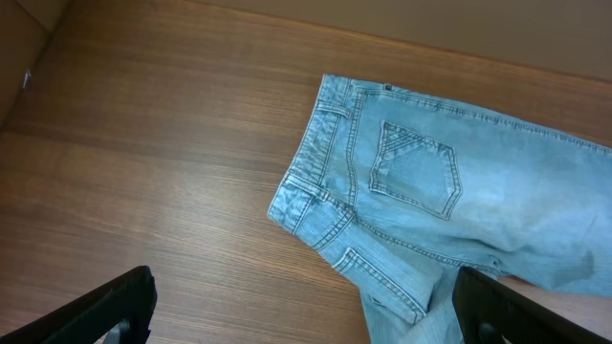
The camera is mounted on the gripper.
Are my fingertips within 600 millimetres of the denim?
[A] No
[B] Yes
Answer:
[B]
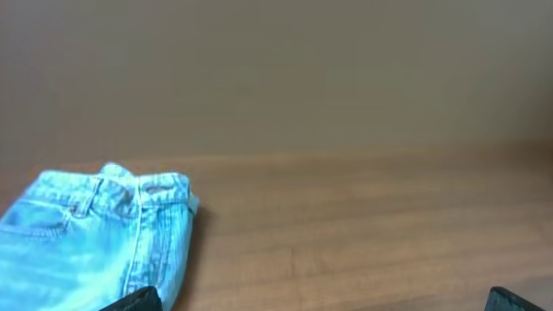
Are my fingertips within 800 millimetres of the denim @ column 93, row 231?
[A] Yes
[B] No
Answer:
[A]
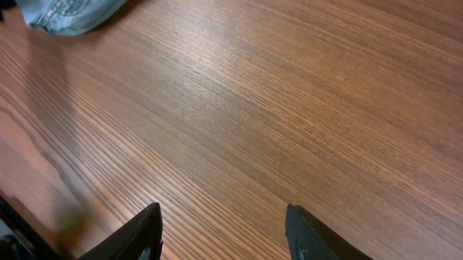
Are my fingertips within 200 millimetres of the denim?
[A] Yes
[B] No
Answer:
[B]
